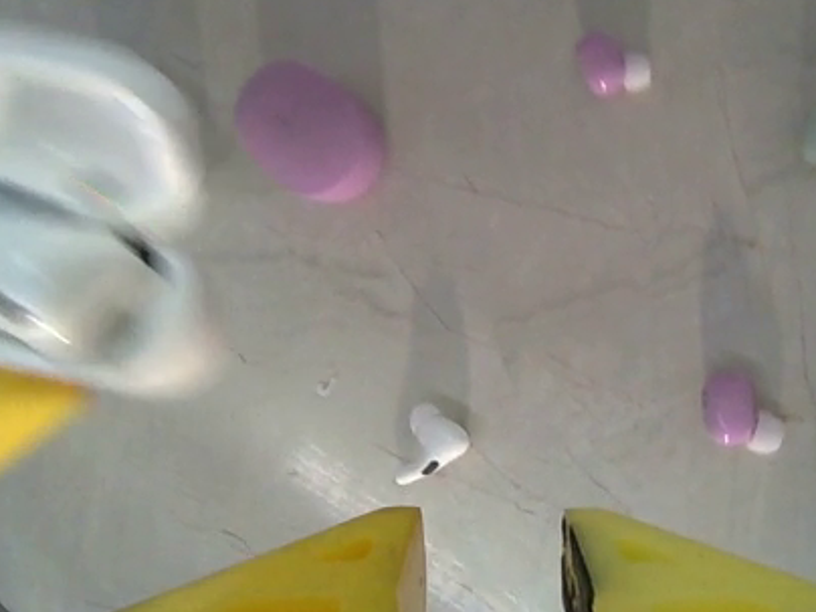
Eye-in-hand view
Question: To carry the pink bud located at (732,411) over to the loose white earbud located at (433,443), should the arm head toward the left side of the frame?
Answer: yes

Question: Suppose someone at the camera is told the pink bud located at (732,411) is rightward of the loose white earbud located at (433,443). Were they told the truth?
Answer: yes

